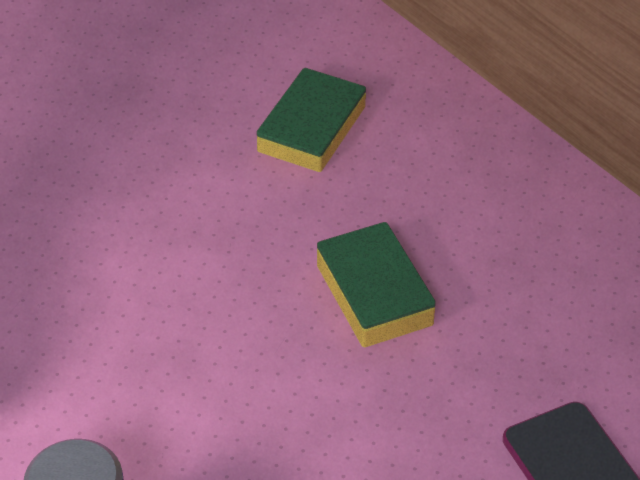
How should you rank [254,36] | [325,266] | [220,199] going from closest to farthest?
[325,266], [220,199], [254,36]

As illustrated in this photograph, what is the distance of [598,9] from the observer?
50.96 inches

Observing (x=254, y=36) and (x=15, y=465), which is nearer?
(x=15, y=465)

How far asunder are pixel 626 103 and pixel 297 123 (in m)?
0.295

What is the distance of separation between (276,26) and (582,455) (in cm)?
57.9

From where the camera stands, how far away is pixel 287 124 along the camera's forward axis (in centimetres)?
139.3

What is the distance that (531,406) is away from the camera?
120.8cm

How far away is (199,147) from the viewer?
4.626ft

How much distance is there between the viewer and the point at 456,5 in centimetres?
145.8

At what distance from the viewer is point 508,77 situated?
144.4 cm

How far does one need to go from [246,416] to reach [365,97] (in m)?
0.374

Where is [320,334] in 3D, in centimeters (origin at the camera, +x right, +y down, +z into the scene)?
(0.0, 7.8, 125.8)

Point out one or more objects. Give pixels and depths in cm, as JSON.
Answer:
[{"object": "sponge", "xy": [375, 284], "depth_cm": 125.5}]

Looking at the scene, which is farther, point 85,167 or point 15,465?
point 85,167

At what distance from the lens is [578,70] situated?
4.444 ft

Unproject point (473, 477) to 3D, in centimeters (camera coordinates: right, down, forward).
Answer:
(11.7, 18.1, 116.2)

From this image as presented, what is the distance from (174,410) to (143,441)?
37 mm

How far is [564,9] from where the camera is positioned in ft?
4.366
